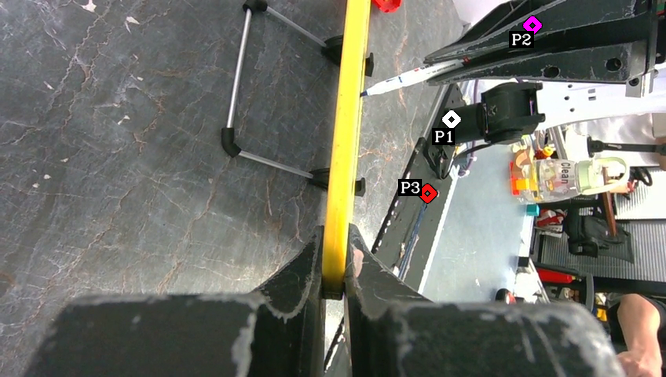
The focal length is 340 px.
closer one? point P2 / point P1 Point P2
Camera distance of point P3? Roughly 0.540 m
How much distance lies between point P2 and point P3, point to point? Roughly 0.348 m
